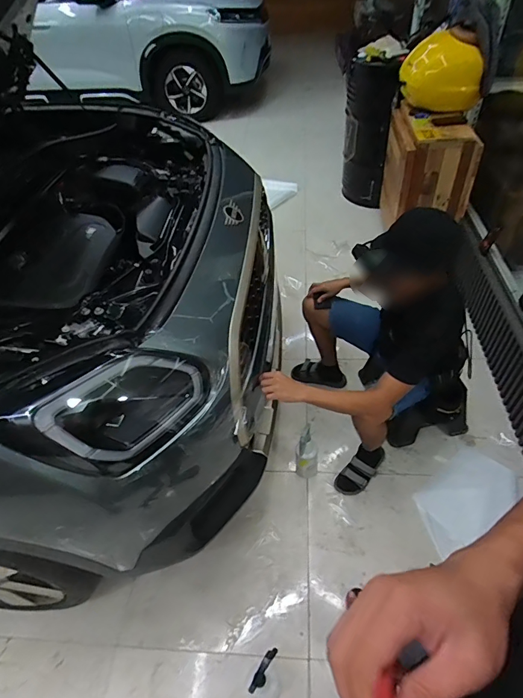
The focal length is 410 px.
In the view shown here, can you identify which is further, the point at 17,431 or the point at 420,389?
the point at 420,389

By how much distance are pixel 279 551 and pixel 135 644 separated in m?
0.524

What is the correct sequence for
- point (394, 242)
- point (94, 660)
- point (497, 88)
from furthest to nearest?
point (497, 88)
point (94, 660)
point (394, 242)

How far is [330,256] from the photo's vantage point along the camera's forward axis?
2615 millimetres

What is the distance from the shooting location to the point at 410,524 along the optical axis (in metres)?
1.407

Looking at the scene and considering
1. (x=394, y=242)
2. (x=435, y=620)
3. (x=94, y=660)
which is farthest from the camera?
(x=94, y=660)

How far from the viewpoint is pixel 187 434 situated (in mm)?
944

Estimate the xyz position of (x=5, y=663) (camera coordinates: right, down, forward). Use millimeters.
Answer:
(-794, 975, 1271)

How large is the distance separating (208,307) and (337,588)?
1.241 metres

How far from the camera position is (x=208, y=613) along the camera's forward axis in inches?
52.21

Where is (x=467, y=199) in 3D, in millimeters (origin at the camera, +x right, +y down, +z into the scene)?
(1024, -742, 2041)

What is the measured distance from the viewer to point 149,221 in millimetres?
1244

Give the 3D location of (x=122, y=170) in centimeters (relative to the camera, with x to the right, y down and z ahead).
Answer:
(-48.7, -62.4, 143.8)

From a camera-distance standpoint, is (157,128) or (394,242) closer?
(394,242)

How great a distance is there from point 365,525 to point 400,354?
608 millimetres

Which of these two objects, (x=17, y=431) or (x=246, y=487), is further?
(x=246, y=487)

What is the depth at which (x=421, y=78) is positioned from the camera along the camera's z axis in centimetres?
199.5

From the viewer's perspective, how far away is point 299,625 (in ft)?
4.197

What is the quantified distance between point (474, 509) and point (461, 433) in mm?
311

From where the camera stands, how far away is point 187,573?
1.411 meters

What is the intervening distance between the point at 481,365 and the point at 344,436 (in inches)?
28.44

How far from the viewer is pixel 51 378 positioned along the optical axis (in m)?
0.774

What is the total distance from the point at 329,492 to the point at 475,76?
1.849m
